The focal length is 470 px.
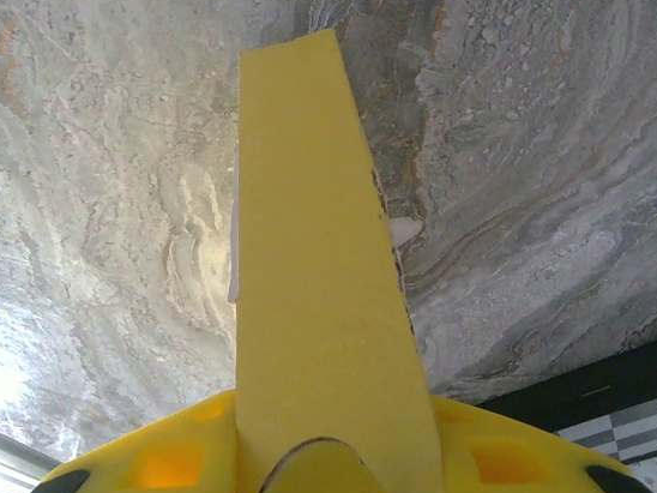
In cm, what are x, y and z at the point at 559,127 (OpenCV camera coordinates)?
(9.8, -5.0, 19.8)

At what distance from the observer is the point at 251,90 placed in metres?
0.131

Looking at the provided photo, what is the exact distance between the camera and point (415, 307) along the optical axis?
0.283 metres

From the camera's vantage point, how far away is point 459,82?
17.5cm

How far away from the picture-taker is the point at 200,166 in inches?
7.28

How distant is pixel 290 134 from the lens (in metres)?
0.116

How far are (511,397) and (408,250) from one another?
23.2cm

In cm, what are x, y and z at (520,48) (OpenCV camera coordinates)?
(6.9, -7.1, 16.8)

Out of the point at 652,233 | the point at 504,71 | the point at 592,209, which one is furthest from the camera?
the point at 652,233

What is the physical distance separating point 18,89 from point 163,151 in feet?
0.162

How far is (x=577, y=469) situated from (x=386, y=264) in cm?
4.4

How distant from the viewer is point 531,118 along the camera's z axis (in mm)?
192

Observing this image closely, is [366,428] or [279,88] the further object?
[279,88]

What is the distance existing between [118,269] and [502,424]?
7.64 inches

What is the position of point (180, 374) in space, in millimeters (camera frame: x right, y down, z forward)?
(-95, 82, 300)

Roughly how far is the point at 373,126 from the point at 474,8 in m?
0.053

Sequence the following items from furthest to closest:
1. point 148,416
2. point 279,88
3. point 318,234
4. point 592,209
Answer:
point 148,416 > point 592,209 > point 279,88 > point 318,234

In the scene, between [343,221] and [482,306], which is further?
[482,306]

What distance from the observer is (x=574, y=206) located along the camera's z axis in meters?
0.237

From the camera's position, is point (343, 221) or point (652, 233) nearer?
point (343, 221)

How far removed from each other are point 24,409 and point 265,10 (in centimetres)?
30.0

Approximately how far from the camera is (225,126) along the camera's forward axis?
17.3 cm

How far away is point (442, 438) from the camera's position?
0.234 feet
